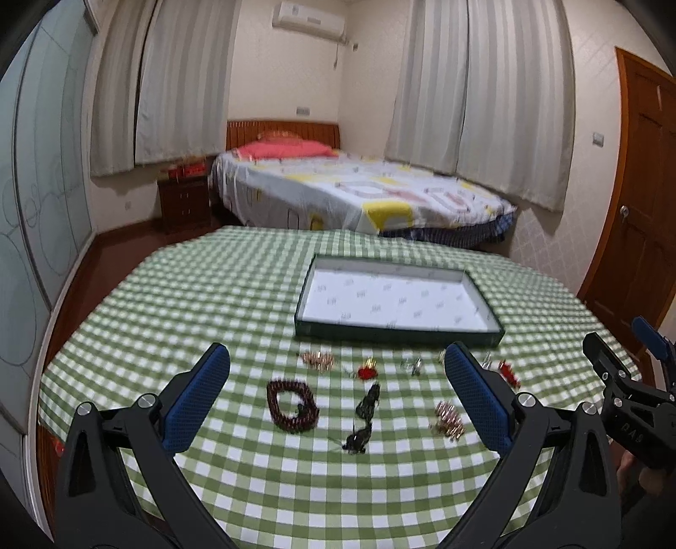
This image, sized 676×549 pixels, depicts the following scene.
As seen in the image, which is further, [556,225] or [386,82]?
[386,82]

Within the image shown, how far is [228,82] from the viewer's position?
68.65 inches

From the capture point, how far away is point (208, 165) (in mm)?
2102

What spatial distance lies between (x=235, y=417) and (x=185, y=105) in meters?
2.476

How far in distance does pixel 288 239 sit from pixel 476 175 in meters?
1.627

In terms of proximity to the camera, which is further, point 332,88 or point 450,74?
point 332,88

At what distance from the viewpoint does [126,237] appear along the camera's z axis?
5.750ft

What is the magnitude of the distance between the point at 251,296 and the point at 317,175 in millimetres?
910

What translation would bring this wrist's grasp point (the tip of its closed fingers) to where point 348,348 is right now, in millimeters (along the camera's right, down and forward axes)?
(14, 70, 217)

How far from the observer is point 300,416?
0.800 ft

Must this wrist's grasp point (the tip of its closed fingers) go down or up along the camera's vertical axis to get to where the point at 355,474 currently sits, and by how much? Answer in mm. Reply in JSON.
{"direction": "down", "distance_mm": 157}

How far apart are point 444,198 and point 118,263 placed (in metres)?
2.126

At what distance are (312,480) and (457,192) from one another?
1504 millimetres

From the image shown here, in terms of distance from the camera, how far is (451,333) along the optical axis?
0.340 m

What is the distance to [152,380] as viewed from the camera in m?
0.249

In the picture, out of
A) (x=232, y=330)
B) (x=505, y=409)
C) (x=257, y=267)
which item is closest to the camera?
(x=505, y=409)

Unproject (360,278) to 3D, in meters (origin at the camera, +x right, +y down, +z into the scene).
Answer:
(0.043, 0.011, 0.512)

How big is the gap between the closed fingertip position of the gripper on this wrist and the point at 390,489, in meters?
0.181

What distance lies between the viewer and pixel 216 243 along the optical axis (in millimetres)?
615

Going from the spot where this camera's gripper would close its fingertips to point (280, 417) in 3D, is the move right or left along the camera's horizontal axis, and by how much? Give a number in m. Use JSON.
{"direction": "left", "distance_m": 0.060}

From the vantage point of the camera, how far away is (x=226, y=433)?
0.705ft

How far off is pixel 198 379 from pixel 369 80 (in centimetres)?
301.1

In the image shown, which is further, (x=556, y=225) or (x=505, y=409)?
(x=556, y=225)

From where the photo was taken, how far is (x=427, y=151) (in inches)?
74.11

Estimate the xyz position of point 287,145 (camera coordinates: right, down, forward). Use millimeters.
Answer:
(-451, -1145, 2115)

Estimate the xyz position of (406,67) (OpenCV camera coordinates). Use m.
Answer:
(0.599, -1.800, 1.707)

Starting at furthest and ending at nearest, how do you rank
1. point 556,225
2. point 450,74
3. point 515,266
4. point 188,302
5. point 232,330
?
point 450,74
point 556,225
point 515,266
point 188,302
point 232,330
